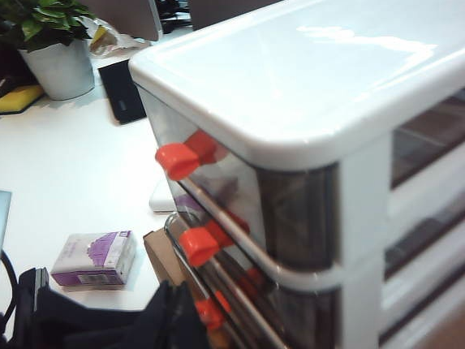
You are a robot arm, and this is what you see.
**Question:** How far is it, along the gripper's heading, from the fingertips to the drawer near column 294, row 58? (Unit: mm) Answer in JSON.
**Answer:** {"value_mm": 78}

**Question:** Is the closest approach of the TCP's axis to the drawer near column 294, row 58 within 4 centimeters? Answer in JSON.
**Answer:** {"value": false}

